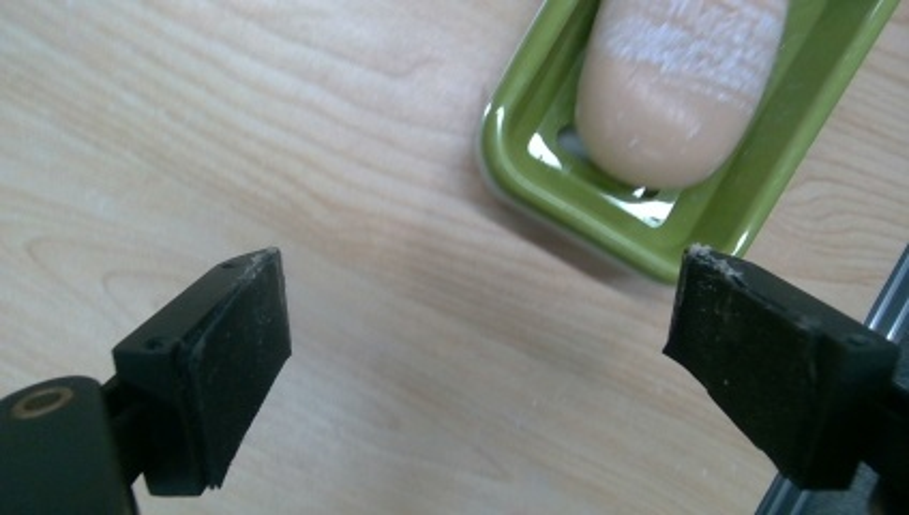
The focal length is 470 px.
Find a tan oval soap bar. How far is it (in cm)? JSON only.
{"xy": [680, 59], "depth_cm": 13.6}
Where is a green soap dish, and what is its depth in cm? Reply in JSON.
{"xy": [639, 224], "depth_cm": 15.8}
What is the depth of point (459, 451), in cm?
18.7
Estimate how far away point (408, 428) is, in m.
0.186
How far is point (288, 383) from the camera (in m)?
0.183
